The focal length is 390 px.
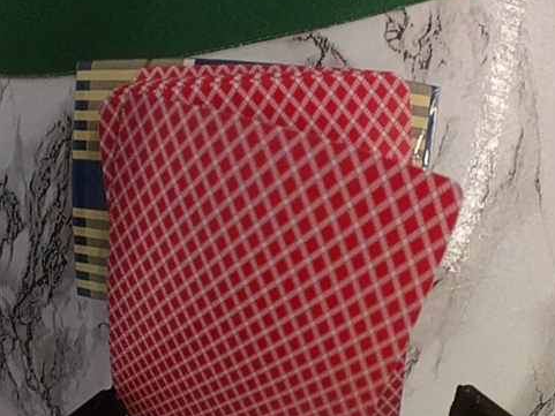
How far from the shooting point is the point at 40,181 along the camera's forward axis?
114 mm

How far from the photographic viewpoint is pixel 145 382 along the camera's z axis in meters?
0.08

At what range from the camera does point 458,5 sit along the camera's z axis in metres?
0.10

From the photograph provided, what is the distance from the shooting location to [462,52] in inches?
3.90

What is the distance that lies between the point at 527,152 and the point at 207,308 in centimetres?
10.4

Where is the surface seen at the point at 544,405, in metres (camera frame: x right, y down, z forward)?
(0.113, 0.083, 0.123)

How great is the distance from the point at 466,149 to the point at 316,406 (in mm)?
82

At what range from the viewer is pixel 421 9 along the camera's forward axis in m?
0.10

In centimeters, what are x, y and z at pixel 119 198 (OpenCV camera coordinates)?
(-3.2, -0.2, 7.5)

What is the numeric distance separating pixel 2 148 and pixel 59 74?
35mm

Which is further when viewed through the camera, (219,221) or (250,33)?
(250,33)

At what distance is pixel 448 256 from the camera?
0.368ft

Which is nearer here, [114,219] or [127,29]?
[114,219]

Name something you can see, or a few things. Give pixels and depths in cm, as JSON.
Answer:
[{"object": "red-backed playing cards", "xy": [264, 264], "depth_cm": 6.6}]

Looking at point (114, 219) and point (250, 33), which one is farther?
point (250, 33)

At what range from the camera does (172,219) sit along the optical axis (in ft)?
0.23

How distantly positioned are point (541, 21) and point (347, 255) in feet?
0.34

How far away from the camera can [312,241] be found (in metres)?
0.06
